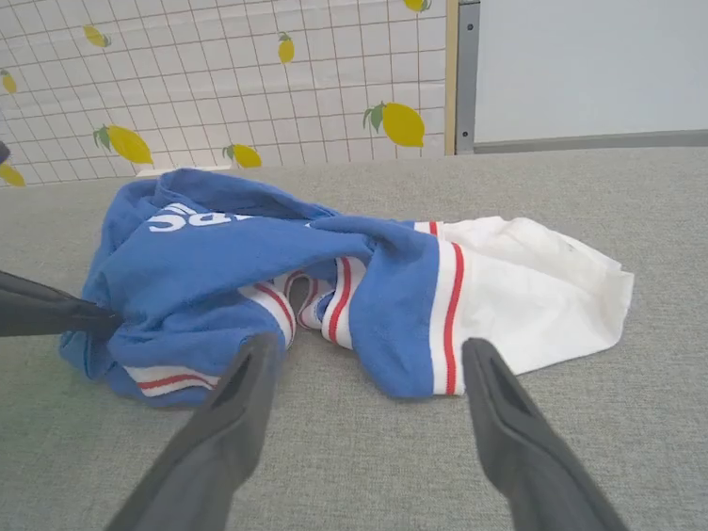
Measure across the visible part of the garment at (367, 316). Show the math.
Actual span ≈ 27.4 cm
Edge pixels: (88, 274), (599, 351)
Span in pixels = √((599 − 88)² + (351 − 274)²) = 517 px
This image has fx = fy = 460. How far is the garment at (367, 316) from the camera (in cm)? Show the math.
Depth = focal length × actual span / span in pixels = 460 × 27.4 / 517 = 24.4 cm
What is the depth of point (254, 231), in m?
0.237
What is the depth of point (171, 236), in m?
0.236
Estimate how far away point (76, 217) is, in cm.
40.1
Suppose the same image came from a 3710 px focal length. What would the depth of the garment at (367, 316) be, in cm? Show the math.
Depth = focal length × actual span / span in pixels = 3710 × 27.4 / 517 = 196.6 cm
